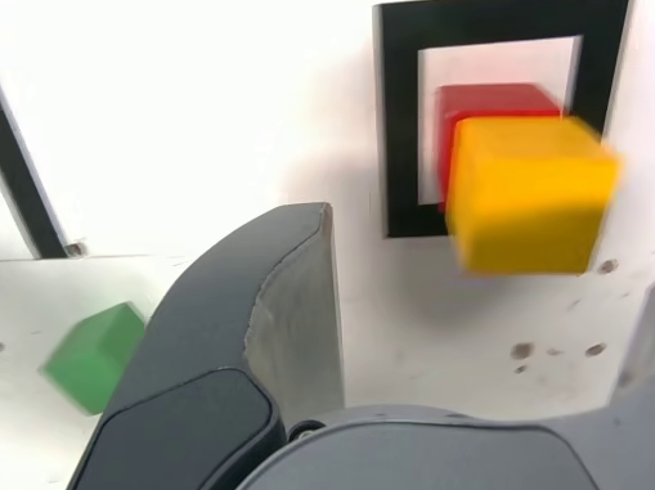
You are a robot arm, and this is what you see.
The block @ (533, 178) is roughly 0.05 m across.
